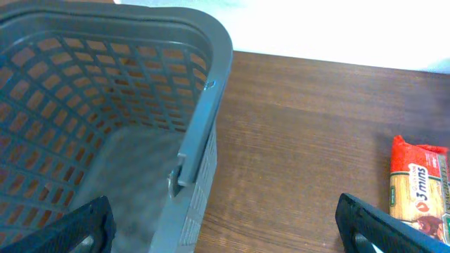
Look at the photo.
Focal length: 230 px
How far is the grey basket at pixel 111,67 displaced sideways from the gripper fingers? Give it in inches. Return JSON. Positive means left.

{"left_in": 6.6}

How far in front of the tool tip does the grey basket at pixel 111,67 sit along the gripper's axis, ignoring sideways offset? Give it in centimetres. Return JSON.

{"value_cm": 26.8}

